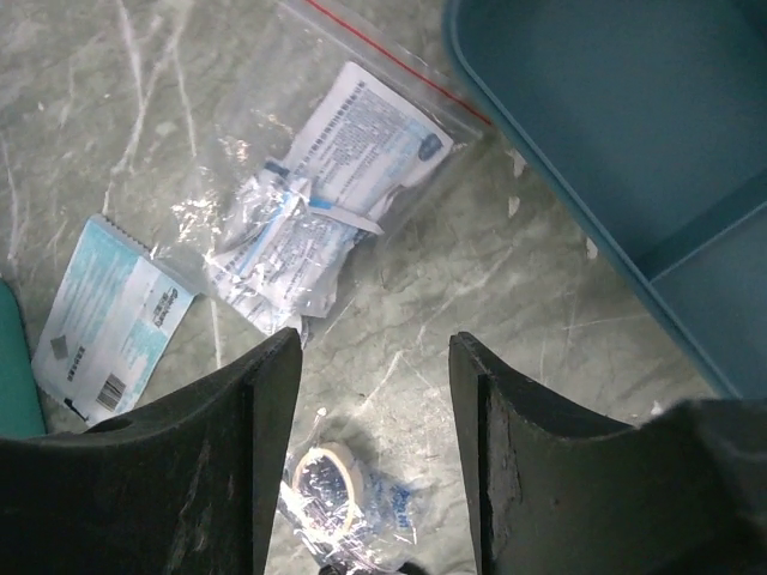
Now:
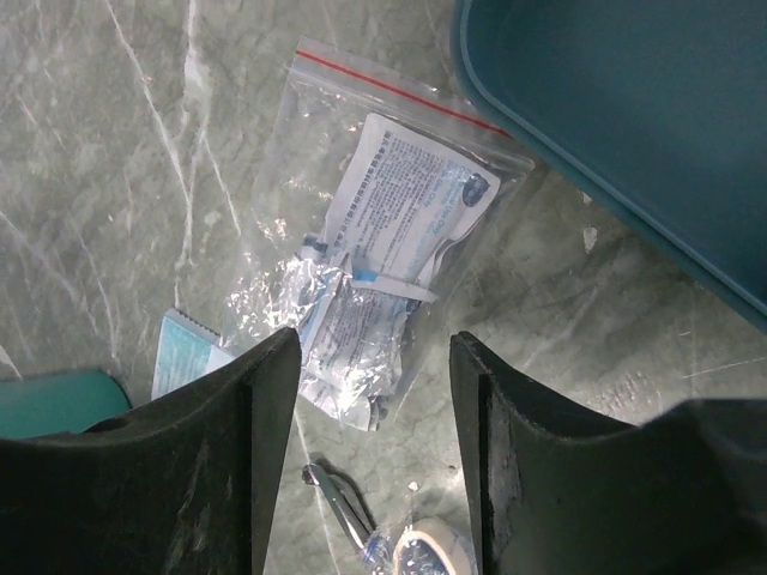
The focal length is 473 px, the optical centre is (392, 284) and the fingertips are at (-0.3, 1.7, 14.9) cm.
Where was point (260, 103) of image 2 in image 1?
[242, 27]
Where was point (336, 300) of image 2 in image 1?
[288, 221]
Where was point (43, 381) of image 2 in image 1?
out of view
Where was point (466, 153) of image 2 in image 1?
[428, 115]
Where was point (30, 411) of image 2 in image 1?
out of view
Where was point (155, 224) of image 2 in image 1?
[96, 123]
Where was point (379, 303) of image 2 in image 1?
[330, 229]
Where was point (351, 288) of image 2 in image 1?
[306, 212]
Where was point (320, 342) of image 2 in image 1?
[266, 258]
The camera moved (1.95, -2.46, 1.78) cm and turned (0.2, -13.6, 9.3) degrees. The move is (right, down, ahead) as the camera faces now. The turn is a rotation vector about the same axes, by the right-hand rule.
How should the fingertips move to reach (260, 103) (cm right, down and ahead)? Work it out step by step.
In image 1: (242, 27)
Lens distortion: small
With the camera's turn undone = (242, 27) rotated by (-0.2, 13.6, -9.3) degrees = (322, 60)
Parallax in x = 322 − 260 = 62 px
Pixels from centre = 322 − 392 = -70 px
Depth = (focal length × move right − pixels from centre × move ahead) / parallax = (473 × 1.95 − (-70) × 1.78) / 62 = (922.35 − (-124.6)) / 62 = 1046.95 / 62 = 16.9 cm
Right of the camera = (x − centre x) × depth / focal length = (260 − 392) × 16.9 / 473 = -4.7 cm
Down from the camera = (y − centre y) × depth / focal length = (103 − 284) × 16.9 / 473 = -6.5 cm
From the fingertips = (right, down, depth) − fingertips = (-4.7, -6.5, 16.9) − (-0.3, 1.7, 14.9) = (-4.4, -8.2, 2.0) cm
Between the fingers? no
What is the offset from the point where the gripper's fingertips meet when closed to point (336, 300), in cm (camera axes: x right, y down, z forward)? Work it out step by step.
In image 1: (288, 221)
Lens distortion: small
With the camera's turn undone = (288, 221) rotated by (-0.2, 13.6, -9.3) degrees = (393, 232)
Parallax in y = 232 − 300 = -68 px
Pixels from centre = 232 − 284 = -52 px
Depth = (focal length × move down − pixels from centre × move ahead) / parallax = (473 × (-2.46) − (-52) × 1.78) / (-68) = (-1163.58 − (-92.56)) / (-68) = -1071.02 / (-68) = 15.8 cm
Right of the camera = (x − centre x) × depth / focal length = (336 − 392) × 15.8 / 473 = -1.9 cm
Down from the camera = (y − centre y) × depth / focal length = (300 − 284) × 15.8 / 473 = 0.5 cm
From the fingertips = (right, down, depth) − fingertips = (-1.9, 0.5, 15.8) − (-0.3, 1.7, 14.9) = (-1.6, -1.2, 0.9) cm
Between the fingers? maybe
